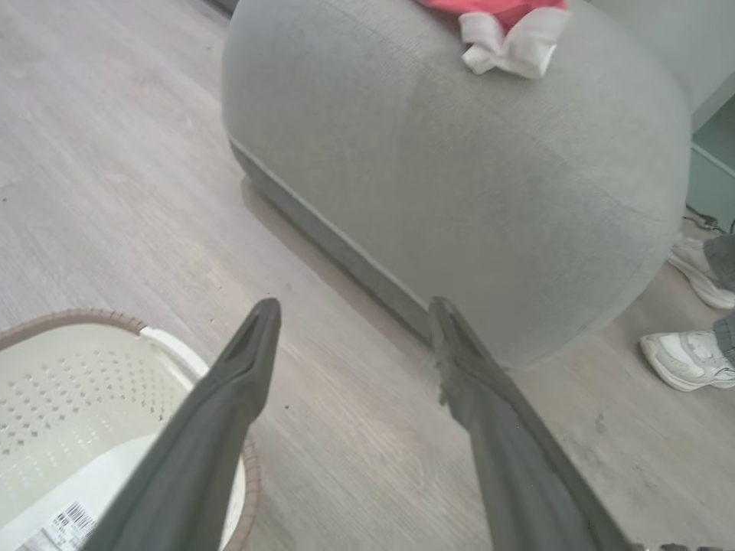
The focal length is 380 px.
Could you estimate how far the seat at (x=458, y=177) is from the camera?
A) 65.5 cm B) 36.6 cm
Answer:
B) 36.6 cm
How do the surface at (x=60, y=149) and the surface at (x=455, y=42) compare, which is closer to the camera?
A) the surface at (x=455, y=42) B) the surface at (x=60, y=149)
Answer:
A) the surface at (x=455, y=42)
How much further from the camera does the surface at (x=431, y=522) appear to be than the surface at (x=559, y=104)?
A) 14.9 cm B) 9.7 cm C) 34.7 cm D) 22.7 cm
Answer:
B) 9.7 cm
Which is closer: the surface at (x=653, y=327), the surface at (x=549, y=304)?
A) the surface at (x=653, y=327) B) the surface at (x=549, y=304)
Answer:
B) the surface at (x=549, y=304)
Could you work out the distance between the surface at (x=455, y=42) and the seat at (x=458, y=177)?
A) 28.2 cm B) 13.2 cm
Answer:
B) 13.2 cm
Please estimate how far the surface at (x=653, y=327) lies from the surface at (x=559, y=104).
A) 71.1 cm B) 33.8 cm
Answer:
A) 71.1 cm
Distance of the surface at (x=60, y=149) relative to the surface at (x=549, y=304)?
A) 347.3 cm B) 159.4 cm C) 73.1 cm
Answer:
C) 73.1 cm
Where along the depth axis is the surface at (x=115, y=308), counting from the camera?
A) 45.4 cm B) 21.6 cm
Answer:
A) 45.4 cm
